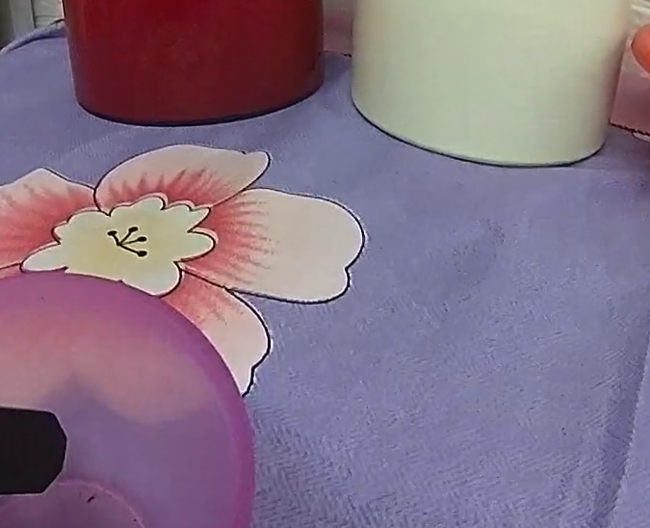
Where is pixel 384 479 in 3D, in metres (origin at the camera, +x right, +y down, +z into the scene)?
(0.016, 0.054, 0.175)

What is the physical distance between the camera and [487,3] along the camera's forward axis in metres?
0.27

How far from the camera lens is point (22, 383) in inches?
6.04

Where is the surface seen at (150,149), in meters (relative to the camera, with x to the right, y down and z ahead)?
(-0.077, -0.053, 0.314)

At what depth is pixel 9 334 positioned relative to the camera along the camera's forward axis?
15.9 centimetres

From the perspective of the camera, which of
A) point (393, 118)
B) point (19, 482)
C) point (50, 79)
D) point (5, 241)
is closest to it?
point (19, 482)

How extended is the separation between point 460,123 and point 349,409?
16.0 centimetres

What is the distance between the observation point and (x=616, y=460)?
182mm

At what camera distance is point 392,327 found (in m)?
0.22

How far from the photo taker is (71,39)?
348 millimetres

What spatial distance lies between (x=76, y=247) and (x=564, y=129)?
0.21 m

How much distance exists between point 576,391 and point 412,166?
134mm

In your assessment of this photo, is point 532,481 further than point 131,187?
No

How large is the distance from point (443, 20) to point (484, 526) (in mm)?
203

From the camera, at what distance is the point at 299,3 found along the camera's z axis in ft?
1.12

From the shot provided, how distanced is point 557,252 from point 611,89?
0.11m

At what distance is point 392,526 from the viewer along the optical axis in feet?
0.54

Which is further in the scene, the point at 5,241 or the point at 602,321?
the point at 5,241

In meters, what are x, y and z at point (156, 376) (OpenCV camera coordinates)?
(-0.036, 0.024, 0.150)

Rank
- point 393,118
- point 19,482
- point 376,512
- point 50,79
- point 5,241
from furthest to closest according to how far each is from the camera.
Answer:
point 50,79, point 393,118, point 5,241, point 376,512, point 19,482

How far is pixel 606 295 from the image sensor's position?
240 mm

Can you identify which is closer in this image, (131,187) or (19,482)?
(19,482)

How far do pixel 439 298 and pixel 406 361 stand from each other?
0.107 feet
